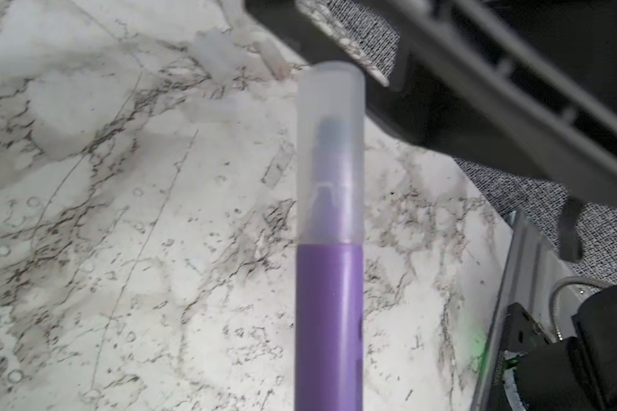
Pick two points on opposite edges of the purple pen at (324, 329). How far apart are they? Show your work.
True span ≈ 1.3 cm
Opposite edges: (295, 329), (360, 330)
Span in the image = √((360 - 295)² + (330 - 329)²) = 65 px
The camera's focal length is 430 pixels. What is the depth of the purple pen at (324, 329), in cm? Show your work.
Distance = focal length × true span / span in the image = 430 × 1.3 / 65 = 8.6 cm
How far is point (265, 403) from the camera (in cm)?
23.7
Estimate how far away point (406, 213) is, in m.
0.427
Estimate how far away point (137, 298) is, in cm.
22.2
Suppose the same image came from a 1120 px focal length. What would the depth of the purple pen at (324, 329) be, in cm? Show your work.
Distance = focal length × true span / span in the image = 1120 × 1.3 / 65 = 22.4 cm
